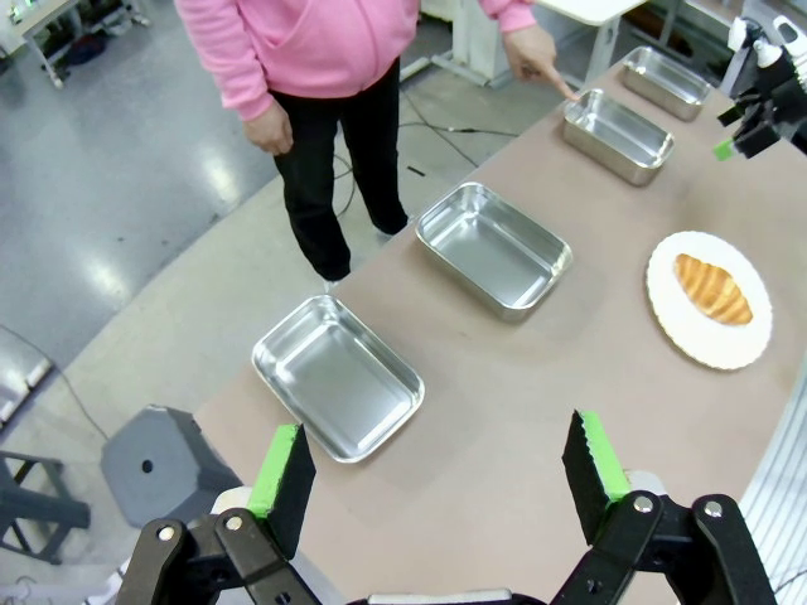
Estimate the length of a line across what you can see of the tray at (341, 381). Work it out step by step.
Physical size ≈ 13.0 cm
Opposite edges: (294, 416), (378, 338)
Size in pixels = sqrt((378 - 294)^2 + (416 - 338)^2) = 115 px
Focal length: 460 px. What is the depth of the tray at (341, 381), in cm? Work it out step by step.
Depth = focal length * physical size / size in pixels = 460 * 13.0 / 115 = 52.0 cm
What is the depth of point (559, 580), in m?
0.423
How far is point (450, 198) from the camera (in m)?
0.600
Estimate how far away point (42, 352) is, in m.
1.628
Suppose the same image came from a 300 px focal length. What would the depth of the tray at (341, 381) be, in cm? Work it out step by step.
Depth = focal length * physical size / size in pixels = 300 * 13.0 / 115 = 33.9 cm
